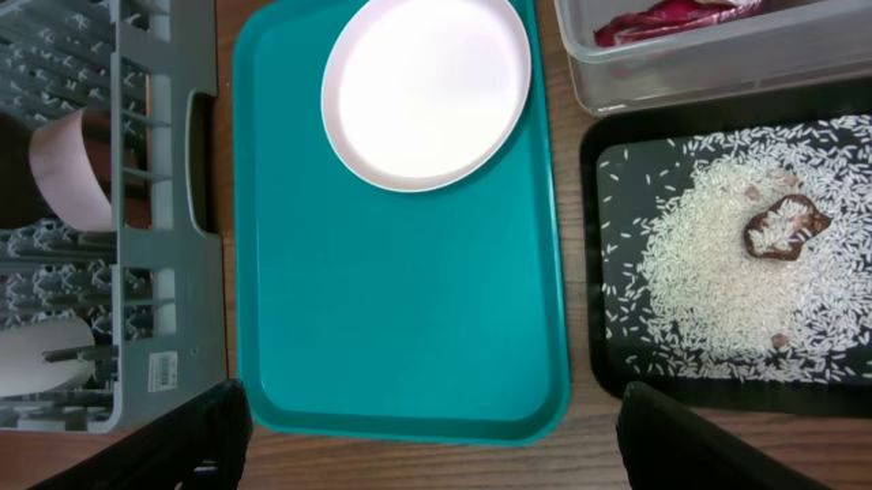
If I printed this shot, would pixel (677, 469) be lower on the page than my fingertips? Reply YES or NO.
YES

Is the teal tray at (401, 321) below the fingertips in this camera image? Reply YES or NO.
NO

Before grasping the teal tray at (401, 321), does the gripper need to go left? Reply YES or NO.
YES

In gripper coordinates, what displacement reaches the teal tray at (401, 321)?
left: 2.8 centimeters, then down: 14.6 centimeters, then forward: 24.3 centimeters

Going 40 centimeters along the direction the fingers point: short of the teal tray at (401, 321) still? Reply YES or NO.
NO

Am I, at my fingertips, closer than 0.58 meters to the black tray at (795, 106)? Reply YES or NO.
YES

